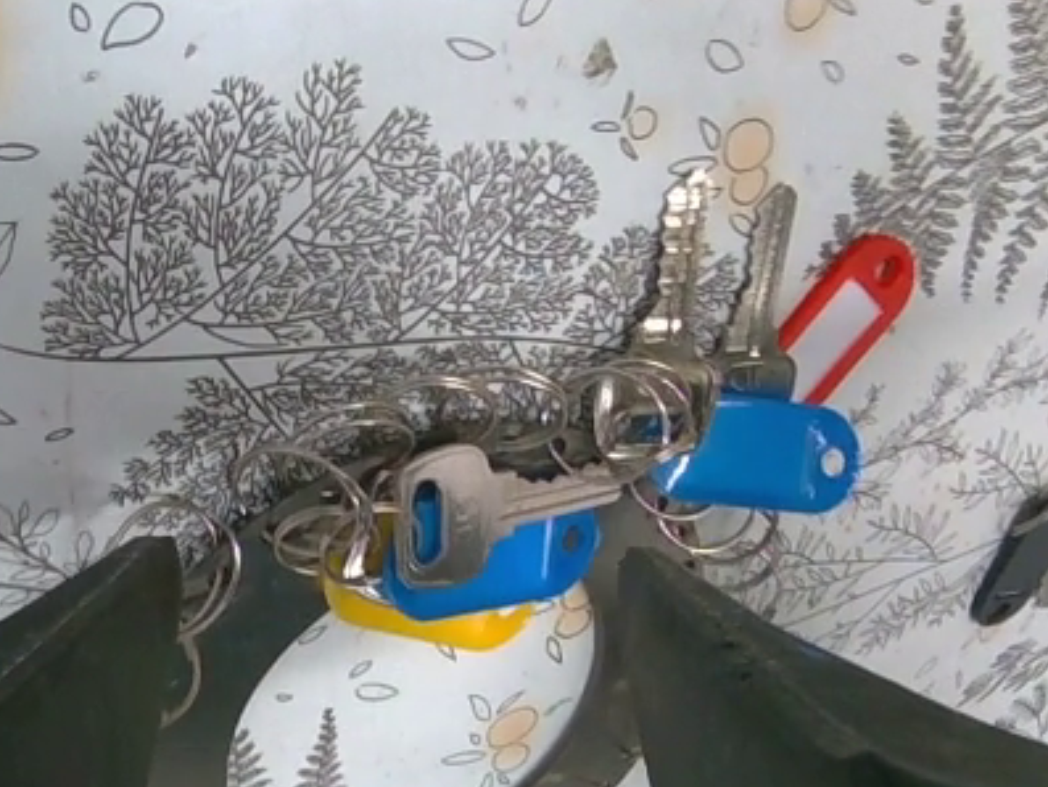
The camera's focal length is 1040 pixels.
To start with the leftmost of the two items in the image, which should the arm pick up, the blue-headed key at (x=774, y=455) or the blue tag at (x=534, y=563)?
The blue tag
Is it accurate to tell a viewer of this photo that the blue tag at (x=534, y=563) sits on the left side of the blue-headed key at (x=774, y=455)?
Yes
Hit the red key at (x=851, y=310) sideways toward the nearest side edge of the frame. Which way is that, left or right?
Right
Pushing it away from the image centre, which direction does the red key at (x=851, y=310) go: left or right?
Right
